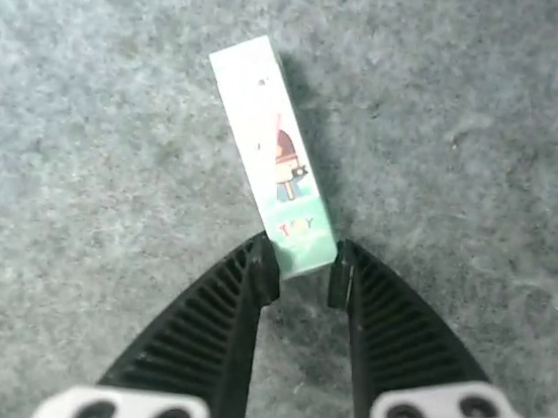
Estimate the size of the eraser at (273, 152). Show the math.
Actual size ≈ 5.8 cm
Edges: (239, 44), (310, 269)
Apparent size = √((310 − 239)² + (269 − 44)²) = 236 px
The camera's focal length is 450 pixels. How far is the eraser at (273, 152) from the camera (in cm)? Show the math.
Depth = focal length × actual size / apparent size = 450 × 5.8 / 236 = 11.1 cm
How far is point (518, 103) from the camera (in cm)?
13.0
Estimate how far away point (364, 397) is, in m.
0.079
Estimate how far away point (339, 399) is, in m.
0.128
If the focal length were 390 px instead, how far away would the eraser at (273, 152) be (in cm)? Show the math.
Depth = focal length × actual size / apparent size = 390 × 5.8 / 236 = 9.6 cm
